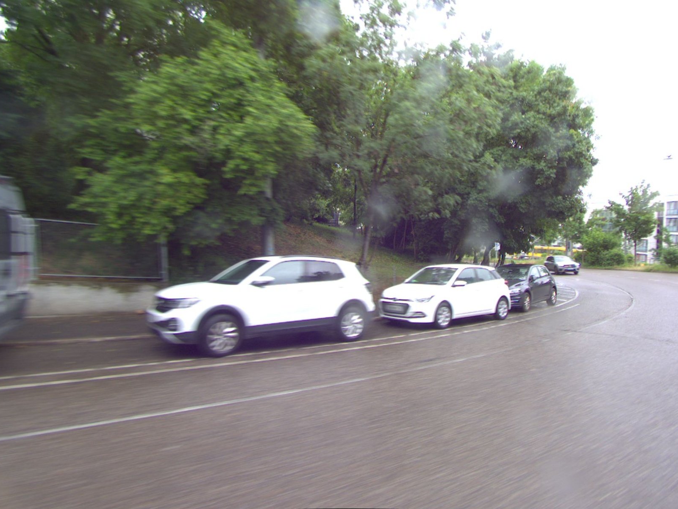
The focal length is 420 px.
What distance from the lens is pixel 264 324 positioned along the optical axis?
696cm

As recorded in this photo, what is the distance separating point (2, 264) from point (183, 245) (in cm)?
410

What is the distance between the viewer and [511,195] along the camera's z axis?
17918mm

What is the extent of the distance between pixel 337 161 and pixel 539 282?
7.85 metres

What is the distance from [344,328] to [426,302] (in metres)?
2.38

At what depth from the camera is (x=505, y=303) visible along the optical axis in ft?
37.6

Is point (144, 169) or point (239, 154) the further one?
point (144, 169)

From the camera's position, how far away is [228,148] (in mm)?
8192

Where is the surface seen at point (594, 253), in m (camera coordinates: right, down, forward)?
(28.29, -0.16, 45.35)

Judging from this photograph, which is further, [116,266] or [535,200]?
[535,200]

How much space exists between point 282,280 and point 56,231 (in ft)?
26.1

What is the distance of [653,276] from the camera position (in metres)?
25.9

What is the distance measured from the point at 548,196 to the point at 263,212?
13452 mm

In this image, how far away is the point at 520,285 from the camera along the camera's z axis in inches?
515

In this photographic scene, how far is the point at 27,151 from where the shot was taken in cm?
949

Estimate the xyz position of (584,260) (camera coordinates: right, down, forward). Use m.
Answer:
(27.87, 0.65, 46.58)

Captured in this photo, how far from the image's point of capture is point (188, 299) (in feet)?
20.8

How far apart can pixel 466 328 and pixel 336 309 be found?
3.77 m

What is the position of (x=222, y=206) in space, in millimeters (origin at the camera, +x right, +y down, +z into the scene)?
(-2578, -1023, 9340)

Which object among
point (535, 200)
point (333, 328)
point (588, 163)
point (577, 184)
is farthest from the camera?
point (577, 184)

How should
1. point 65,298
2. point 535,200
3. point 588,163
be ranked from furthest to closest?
point 535,200 > point 588,163 > point 65,298

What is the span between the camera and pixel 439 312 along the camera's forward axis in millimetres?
9689
